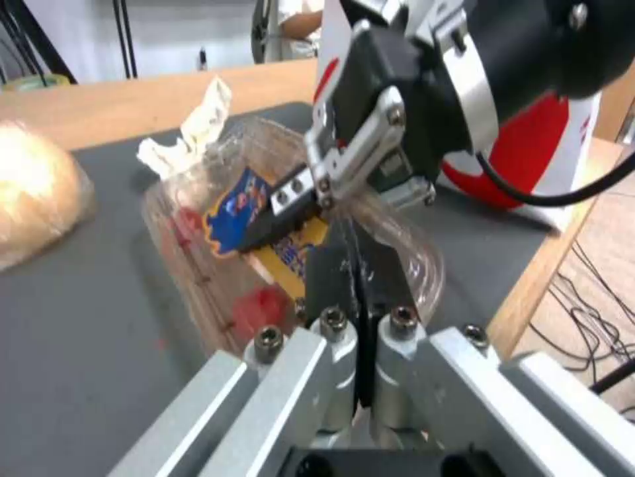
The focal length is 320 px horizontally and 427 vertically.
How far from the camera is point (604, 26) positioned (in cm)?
11.5

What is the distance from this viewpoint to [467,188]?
0.322m

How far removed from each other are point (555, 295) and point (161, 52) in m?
2.961

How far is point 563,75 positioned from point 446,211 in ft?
0.636

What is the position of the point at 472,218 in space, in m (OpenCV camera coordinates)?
(0.152, -0.014, 0.312)

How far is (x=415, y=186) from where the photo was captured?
0.176m

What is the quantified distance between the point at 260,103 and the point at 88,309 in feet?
1.298

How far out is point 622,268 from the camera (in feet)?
5.364

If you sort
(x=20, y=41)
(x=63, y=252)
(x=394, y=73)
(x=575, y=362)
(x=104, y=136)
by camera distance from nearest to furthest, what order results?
(x=394, y=73), (x=63, y=252), (x=104, y=136), (x=575, y=362), (x=20, y=41)

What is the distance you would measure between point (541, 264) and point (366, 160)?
218mm

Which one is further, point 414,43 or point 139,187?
point 139,187

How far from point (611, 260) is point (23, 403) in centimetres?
227.7

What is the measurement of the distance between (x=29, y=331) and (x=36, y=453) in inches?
2.61

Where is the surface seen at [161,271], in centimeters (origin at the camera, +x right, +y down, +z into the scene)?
(-10.9, 1.7, 22.5)

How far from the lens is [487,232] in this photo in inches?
11.75

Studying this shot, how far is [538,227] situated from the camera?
314 mm

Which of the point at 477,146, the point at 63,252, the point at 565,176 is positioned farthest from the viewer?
the point at 565,176

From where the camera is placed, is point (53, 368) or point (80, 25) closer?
point (53, 368)

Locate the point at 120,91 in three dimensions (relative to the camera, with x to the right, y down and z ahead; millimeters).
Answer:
(-320, -180, 522)

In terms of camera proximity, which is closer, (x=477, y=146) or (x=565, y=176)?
(x=477, y=146)

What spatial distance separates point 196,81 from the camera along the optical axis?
1.993ft

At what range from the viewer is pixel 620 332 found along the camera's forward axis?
4.323 ft

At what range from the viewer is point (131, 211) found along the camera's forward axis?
275mm
